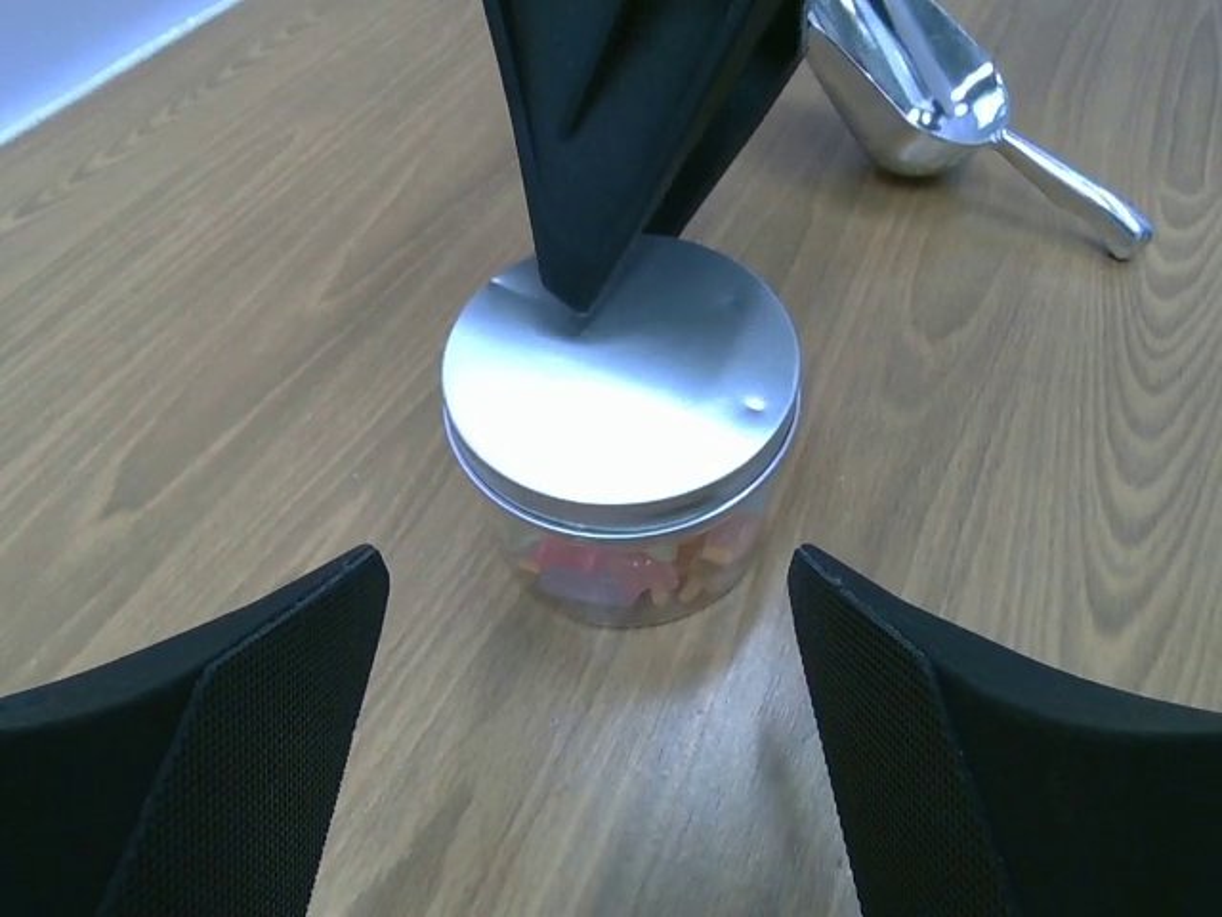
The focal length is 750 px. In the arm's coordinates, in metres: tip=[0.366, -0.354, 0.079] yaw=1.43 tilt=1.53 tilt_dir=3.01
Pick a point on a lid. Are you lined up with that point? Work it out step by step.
Lid: at (625, 421)
Spot straight below the gripper: (611, 677)
Error right in the image ~ 0.009 m
Error up in the image ~ 0.031 m
Image right, in the arm's axes = (cos(yaw), sin(yaw)) = (cos(1.43), sin(1.43)) = (0.140, 0.990)
Image up, in the arm's axes = (-sin(yaw), cos(yaw)) = (-0.990, 0.140)
Move = error right * image right + error up * image up = 0.009 * (0.140, 0.990) + 0.031 * (-0.990, 0.140) = (-0.029, 0.013) m
New position = tip + move = (0.366, -0.354) + (-0.029, 0.013) = (0.337, -0.341) m
Length of the move = sqrt((-0.029)**2 + 0.013**2) = 0.032 m
Lined up (within 0.02 m)? 0.032 >= 0.02, so no
